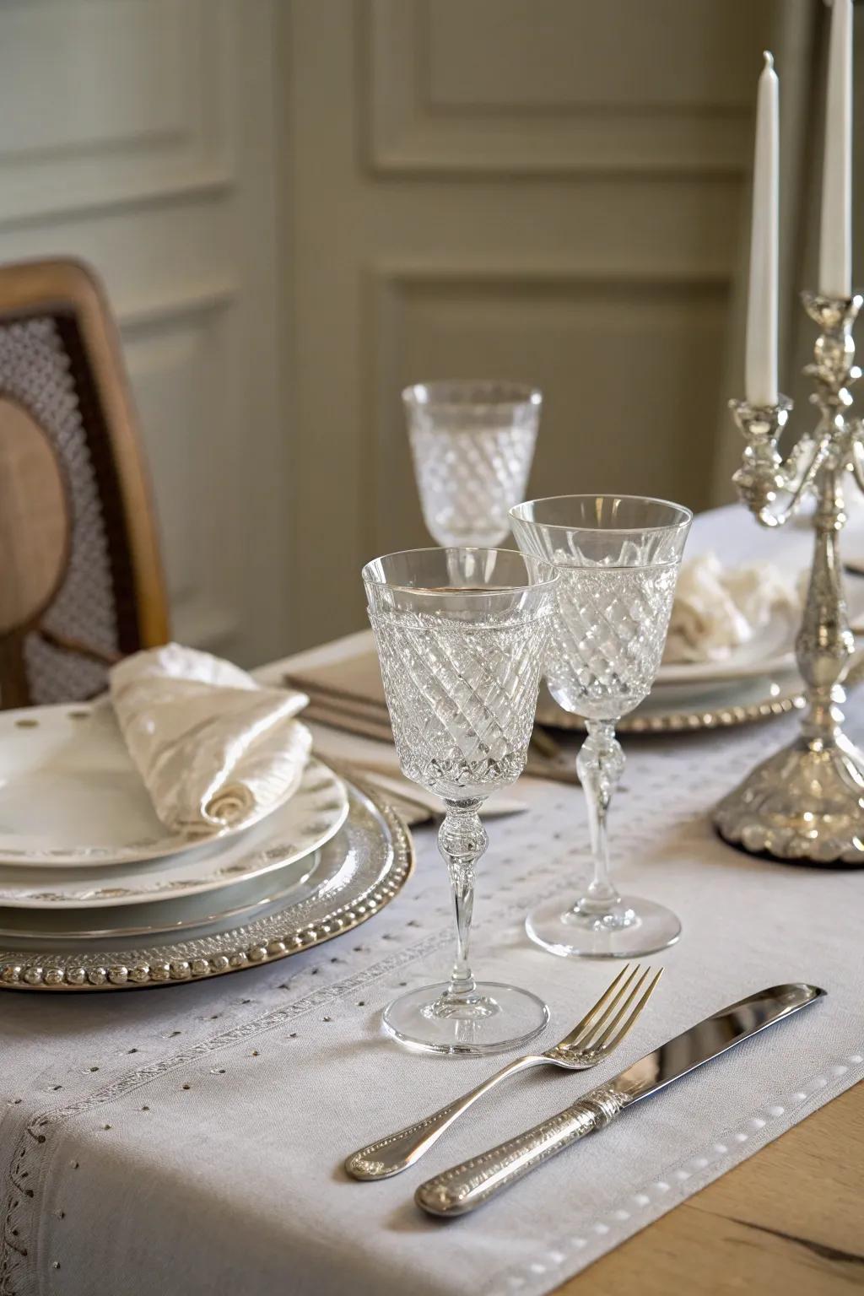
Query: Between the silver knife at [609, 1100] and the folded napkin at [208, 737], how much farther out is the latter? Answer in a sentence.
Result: Relative to the camera, the folded napkin at [208, 737] is deeper than the silver knife at [609, 1100] by 8.7 inches.
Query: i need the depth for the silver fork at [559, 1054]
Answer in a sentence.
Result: Measured from the camera, the silver fork at [559, 1054] is 39.2 inches away.
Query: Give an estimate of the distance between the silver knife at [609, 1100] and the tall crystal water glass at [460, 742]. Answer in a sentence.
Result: A string stretched from the silver knife at [609, 1100] to the tall crystal water glass at [460, 742] would measure 6.2 inches.
